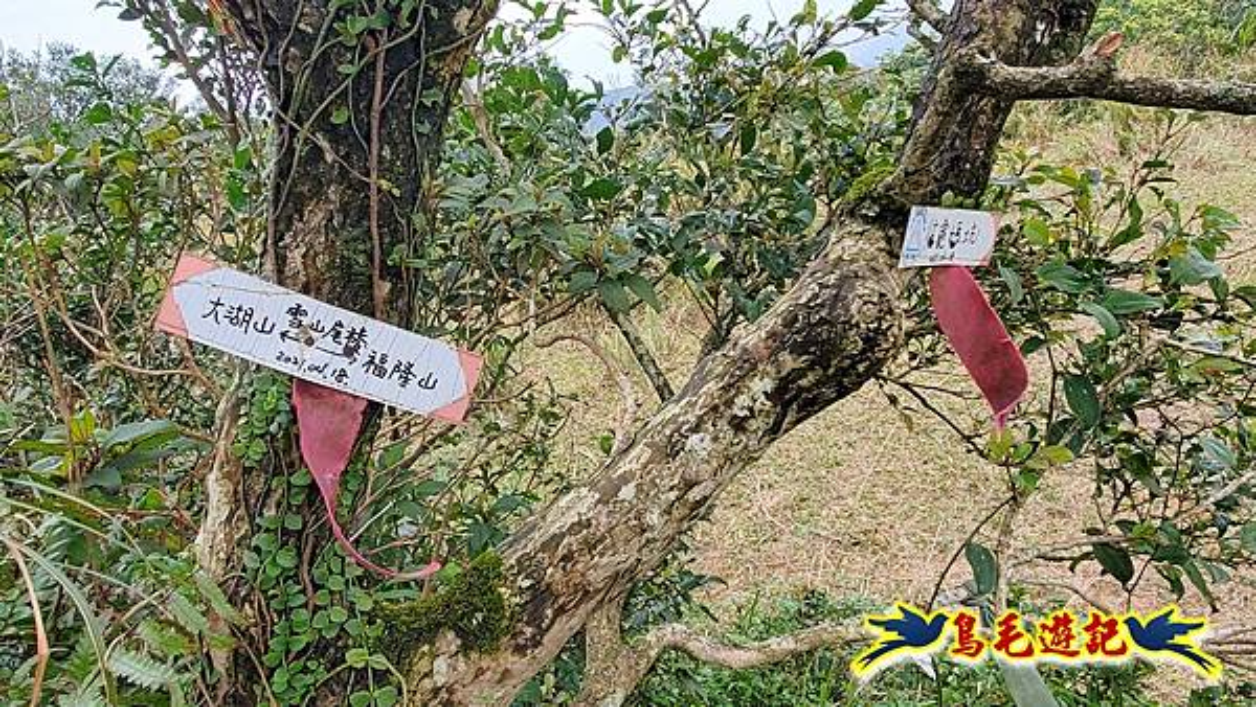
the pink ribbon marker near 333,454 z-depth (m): 1.37
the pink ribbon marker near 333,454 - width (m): 0.05
